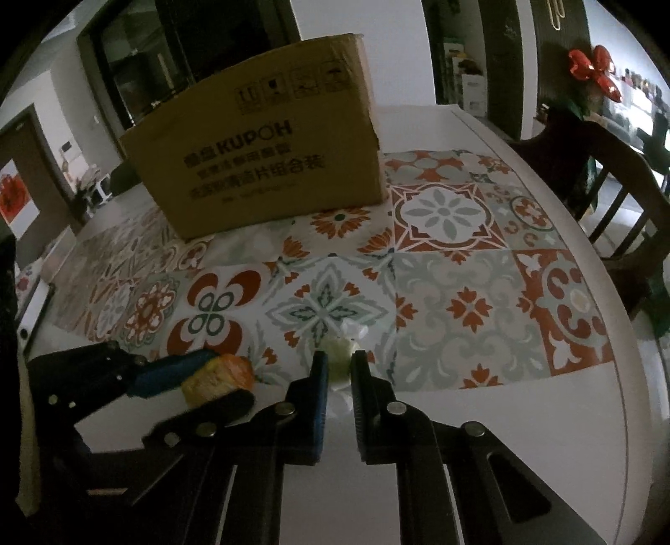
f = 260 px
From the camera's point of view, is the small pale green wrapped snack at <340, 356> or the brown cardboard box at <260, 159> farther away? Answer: The brown cardboard box.
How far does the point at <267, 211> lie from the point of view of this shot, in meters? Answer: Around 0.225 m.
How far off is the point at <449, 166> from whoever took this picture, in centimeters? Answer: Its depth is about 24.6 cm.
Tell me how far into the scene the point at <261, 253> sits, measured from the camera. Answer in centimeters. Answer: That's 20.9 cm.
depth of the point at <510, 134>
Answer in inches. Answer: Somewhere near 75.4 in.
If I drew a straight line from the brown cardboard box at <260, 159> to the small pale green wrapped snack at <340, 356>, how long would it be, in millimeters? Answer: I'd say 161 mm.
